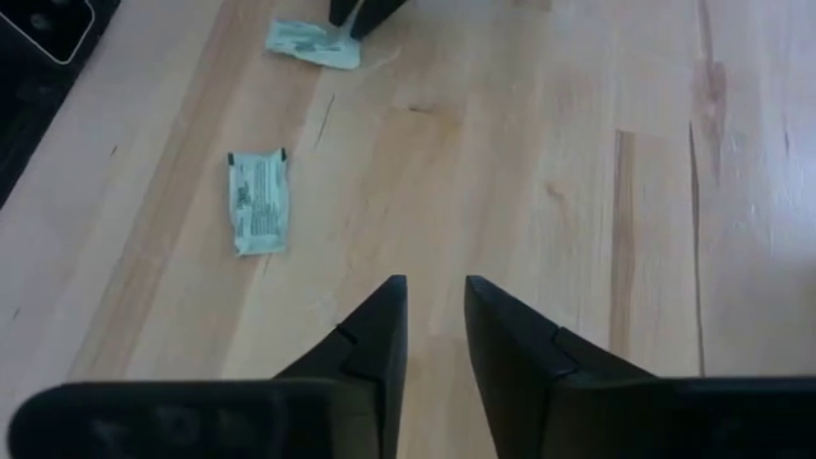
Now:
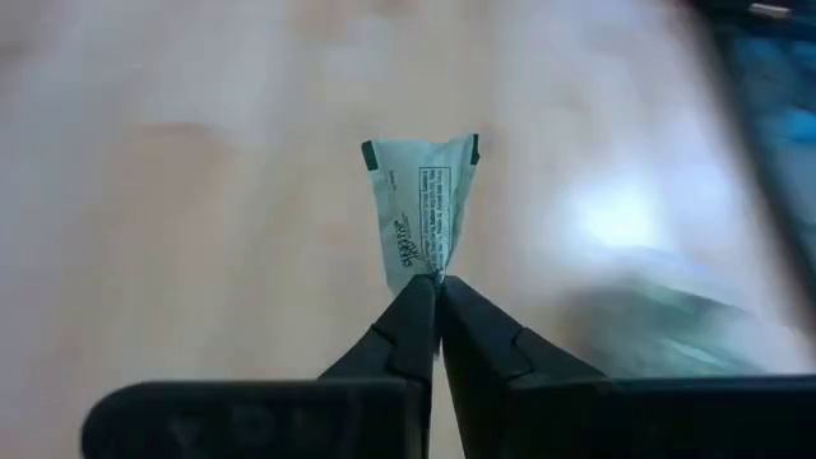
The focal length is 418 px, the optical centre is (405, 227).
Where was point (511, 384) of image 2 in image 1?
on the gripper
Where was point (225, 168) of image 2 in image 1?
[444, 141]
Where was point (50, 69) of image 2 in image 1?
[321, 81]
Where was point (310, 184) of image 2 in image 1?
[514, 147]
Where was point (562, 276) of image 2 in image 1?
[804, 227]
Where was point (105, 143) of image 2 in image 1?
[359, 130]
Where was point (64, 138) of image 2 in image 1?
[334, 130]
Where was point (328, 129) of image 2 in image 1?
[527, 96]
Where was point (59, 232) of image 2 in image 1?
[339, 198]
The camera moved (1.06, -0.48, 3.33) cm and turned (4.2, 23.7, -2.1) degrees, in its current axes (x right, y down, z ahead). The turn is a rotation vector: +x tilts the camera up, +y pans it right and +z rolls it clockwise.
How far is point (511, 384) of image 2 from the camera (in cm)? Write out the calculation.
Match in image 1: it moves with the camera, so can't triangulate
Depth by eye ~ 6.0 cm
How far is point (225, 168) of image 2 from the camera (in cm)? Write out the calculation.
Match in image 1: (444, 141)
Lens distortion: small
Without the rotation = (444, 141) rotated by (-4.2, -23.7, 2.1) degrees = (270, 168)
Parallax in x = 270 - 225 = 45 px
Pixels from centre = 270 - 405 = -135 px
Depth = (focal length * move right - pixels from centre * move ahead) / parallax = (418 * 1.06 - (-135) * 3.33) / 45 = (443.08 - (-449.55)) / 45 = 892.63 / 45 = 19.8 cm
